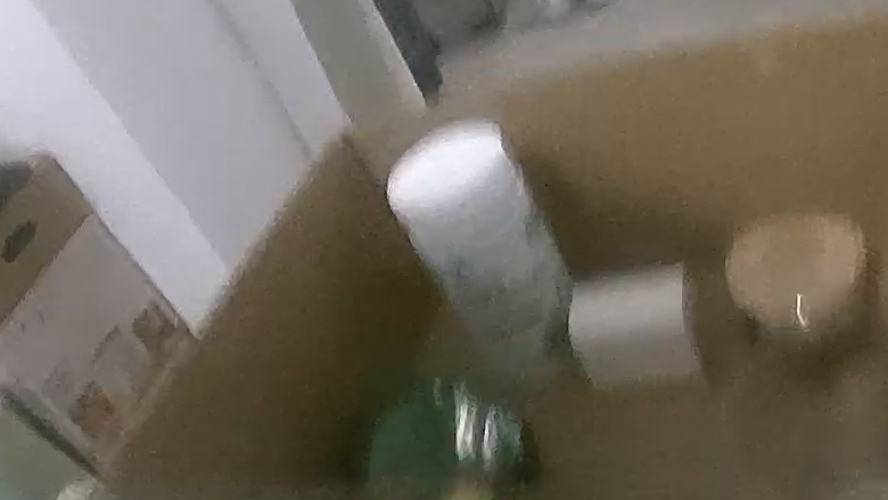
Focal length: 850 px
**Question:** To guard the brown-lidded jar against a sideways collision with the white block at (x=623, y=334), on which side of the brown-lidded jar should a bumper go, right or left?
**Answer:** Left.

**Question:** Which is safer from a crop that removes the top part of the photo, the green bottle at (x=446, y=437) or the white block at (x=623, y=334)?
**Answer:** The green bottle.

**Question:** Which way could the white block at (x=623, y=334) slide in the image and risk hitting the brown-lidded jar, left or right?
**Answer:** Right.

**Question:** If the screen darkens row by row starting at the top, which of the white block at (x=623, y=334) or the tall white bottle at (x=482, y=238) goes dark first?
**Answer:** The tall white bottle.

